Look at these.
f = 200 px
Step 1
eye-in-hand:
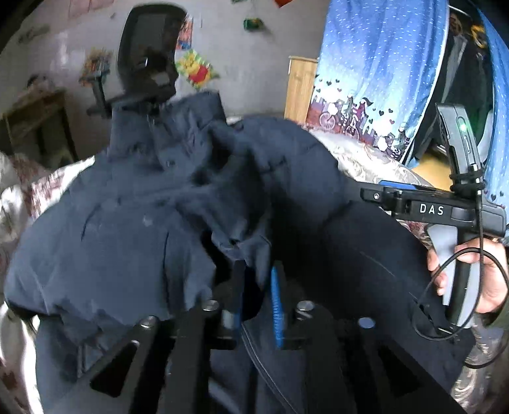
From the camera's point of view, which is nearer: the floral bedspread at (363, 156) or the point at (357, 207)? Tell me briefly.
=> The point at (357, 207), I think.
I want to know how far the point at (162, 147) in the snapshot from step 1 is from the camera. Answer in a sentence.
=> It's 33.0 cm away.
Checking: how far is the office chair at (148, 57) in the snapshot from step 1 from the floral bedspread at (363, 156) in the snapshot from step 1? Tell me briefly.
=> ~103.1 cm
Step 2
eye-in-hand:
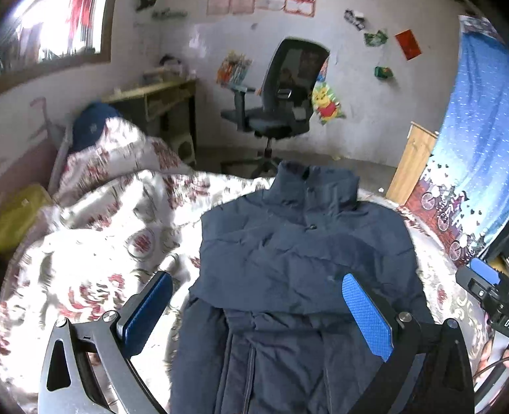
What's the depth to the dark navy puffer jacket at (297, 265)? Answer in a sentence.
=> It's about 31.9 cm away.
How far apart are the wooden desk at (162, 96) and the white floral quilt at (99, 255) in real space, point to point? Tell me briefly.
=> Roughly 97.1 cm.
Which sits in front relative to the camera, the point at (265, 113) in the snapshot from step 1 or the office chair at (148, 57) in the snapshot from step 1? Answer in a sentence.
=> It's the office chair at (148, 57) in the snapshot from step 1.
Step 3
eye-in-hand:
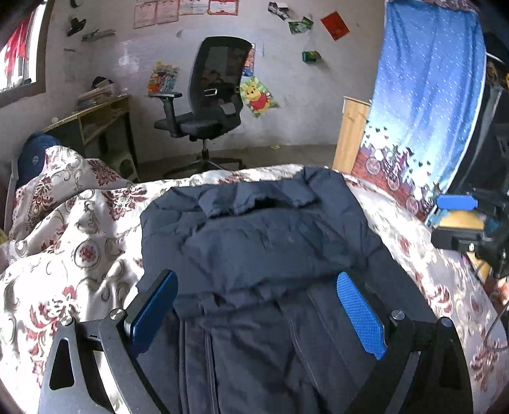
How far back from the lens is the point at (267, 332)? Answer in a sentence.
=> That's 24.3 cm.
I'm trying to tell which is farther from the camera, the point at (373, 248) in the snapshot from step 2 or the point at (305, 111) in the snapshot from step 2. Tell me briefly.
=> Probably the point at (305, 111) in the snapshot from step 2.
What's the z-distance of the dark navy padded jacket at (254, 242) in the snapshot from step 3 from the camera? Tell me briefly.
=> Roughly 31.5 cm.
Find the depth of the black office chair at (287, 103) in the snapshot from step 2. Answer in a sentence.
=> I'd say 98.9 cm.
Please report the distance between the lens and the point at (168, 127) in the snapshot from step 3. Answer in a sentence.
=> It's roughly 102.8 cm from the lens.
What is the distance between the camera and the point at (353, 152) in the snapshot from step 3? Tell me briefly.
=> About 144.5 cm.
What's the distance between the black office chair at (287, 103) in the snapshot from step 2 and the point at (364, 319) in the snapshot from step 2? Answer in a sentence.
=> They're about 111.3 cm apart.
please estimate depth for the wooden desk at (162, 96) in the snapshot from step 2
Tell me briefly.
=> Close to 91.4 cm.
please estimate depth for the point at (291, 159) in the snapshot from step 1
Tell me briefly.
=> Estimated at 31.6 cm.
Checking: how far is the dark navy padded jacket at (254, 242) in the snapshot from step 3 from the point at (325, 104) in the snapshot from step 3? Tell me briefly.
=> Roughly 234.9 cm.
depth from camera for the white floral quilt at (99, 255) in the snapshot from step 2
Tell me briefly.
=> Estimated at 28.2 cm.
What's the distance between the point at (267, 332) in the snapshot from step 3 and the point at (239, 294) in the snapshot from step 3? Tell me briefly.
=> About 7.3 cm.
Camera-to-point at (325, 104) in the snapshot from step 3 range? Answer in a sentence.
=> I'd say 208.9 cm.
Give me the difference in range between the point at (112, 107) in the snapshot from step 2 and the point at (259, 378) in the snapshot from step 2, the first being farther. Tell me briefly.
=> 41.3 cm.
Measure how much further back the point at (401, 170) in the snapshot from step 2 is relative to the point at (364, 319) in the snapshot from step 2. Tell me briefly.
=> About 124.6 cm further away.
